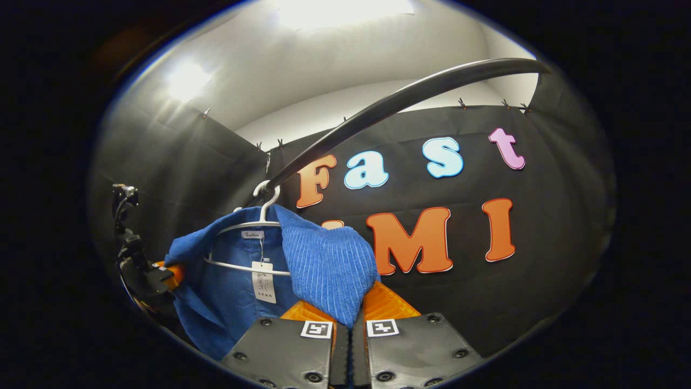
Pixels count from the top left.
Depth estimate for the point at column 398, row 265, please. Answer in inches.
around 27.9 inches

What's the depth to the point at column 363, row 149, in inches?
around 39.0 inches

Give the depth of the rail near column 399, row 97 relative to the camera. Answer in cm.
around 12.4 centimetres

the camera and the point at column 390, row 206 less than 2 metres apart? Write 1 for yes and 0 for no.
1

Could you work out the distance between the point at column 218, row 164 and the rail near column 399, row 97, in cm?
around 130.8 centimetres

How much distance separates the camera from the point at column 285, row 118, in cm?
around 183.9 centimetres

